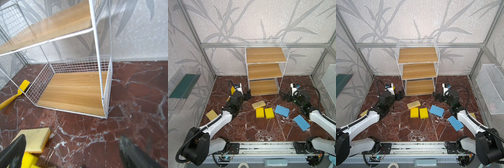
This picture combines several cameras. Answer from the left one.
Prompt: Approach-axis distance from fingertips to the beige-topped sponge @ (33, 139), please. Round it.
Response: Around 13 cm to go.

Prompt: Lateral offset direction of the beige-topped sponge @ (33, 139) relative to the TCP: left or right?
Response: Left, judging by the image.

